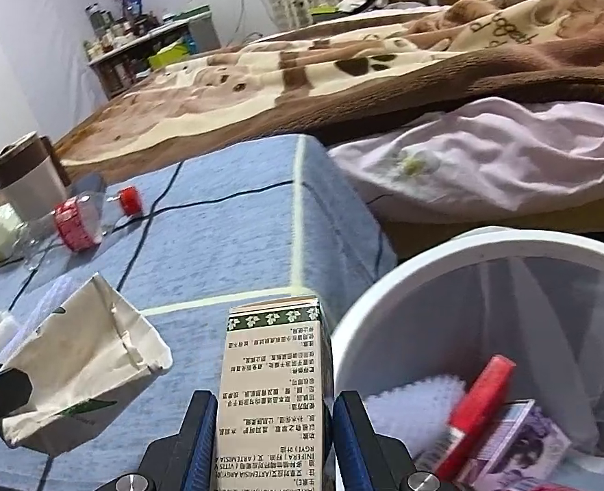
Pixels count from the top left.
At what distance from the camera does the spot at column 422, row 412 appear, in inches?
The depth is 8.6 inches.

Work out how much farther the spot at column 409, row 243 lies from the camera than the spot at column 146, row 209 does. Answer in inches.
Close to 6.5 inches.

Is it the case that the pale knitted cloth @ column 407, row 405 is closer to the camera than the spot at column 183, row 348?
yes

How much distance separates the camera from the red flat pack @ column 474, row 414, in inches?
The red flat pack @ column 474, row 414 sits about 9.2 inches away.

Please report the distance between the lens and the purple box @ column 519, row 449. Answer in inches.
8.5 inches from the camera.

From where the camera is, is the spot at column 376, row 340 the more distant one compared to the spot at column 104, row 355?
yes

